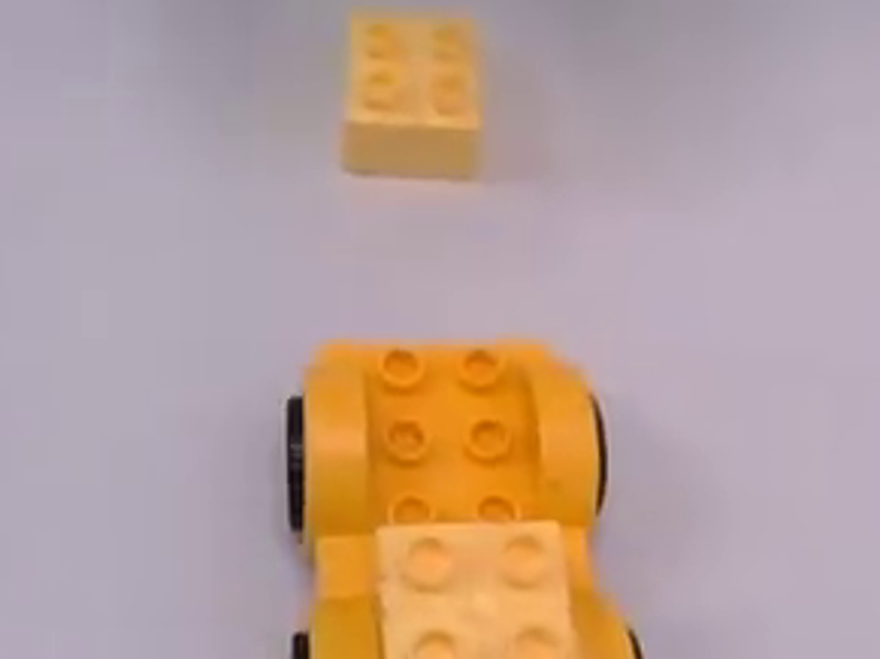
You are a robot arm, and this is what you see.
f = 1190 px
Grasp planning: width of the block at (409, 64)? Answer: about 31 mm
If I'm looking through this camera, how far away is the block at (409, 64)? Answer: about 283 mm
